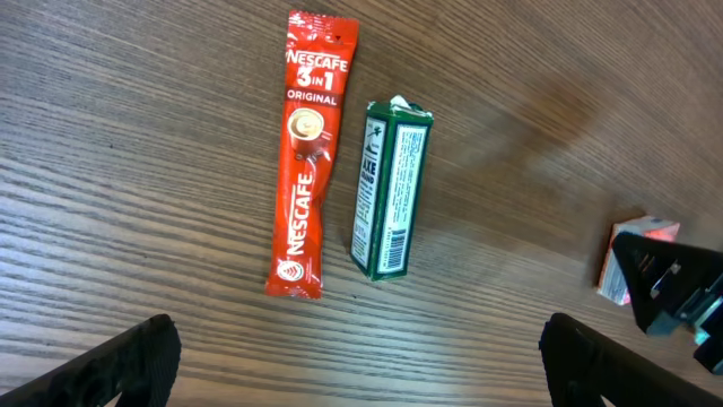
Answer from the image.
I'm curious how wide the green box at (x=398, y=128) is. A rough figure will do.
approximately 0.03 metres

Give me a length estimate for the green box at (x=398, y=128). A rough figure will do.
approximately 0.10 metres

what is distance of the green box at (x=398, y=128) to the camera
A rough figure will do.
approximately 0.18 metres

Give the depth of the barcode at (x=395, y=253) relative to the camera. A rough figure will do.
approximately 0.21 metres

